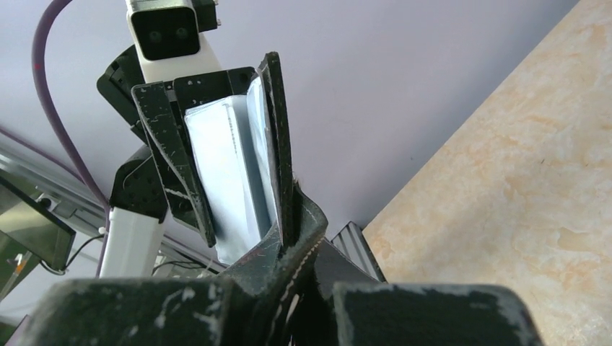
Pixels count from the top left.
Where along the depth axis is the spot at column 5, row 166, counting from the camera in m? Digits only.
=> 0.602
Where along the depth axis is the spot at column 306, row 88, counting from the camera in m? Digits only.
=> 0.647
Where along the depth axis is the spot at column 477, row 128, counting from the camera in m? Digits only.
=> 0.611
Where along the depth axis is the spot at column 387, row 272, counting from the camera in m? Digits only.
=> 0.591
